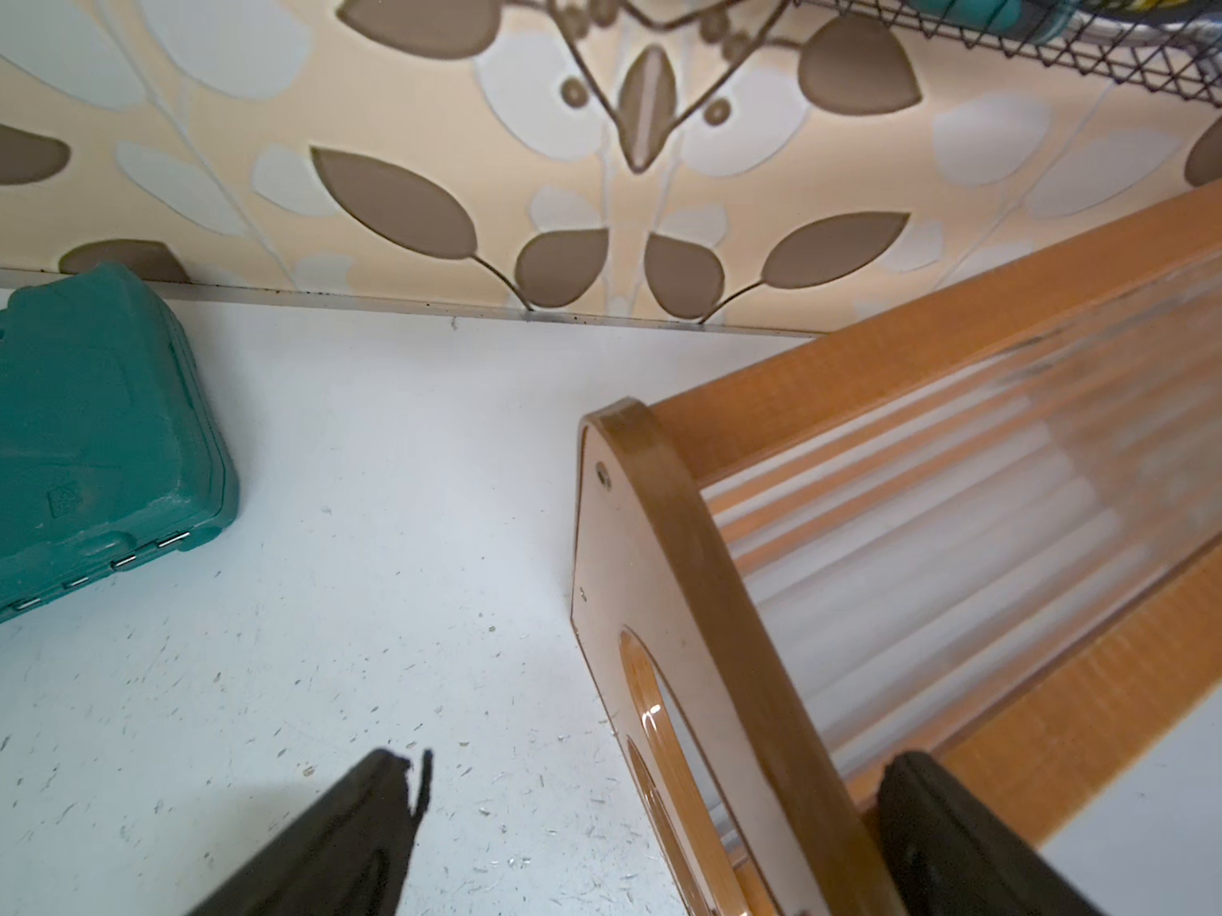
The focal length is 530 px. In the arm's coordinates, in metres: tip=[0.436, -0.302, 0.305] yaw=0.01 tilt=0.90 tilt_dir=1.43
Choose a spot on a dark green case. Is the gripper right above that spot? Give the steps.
Dark green case: pixel (59, 465)
Where the gripper would land: (567, 742)
Gap right in the image ≈ -0.309 m
Gap up in the image ≈ 0.141 m
Image right, in the arm's axes = (cos(yaw), sin(yaw)) = (cos(0.01), sin(0.01)) = (1.000, 0.010)
Image up, in the arm's axes = (-sin(yaw), cos(yaw)) = (-0.010, 1.000)
Move = gap right × image right + gap up × image up = -0.309 × (1.000, 0.010) + 0.141 × (-0.010, 1.000) = (-0.310, 0.138) m
Target = tip + move = (0.436, -0.302) + (-0.310, 0.138) = (0.126, -0.164) m
Length of the move = √((-0.310)² + 0.138²) = 0.339 m
Lined up (within 0.02 m)? 0.339 ≥ 0.02, so no
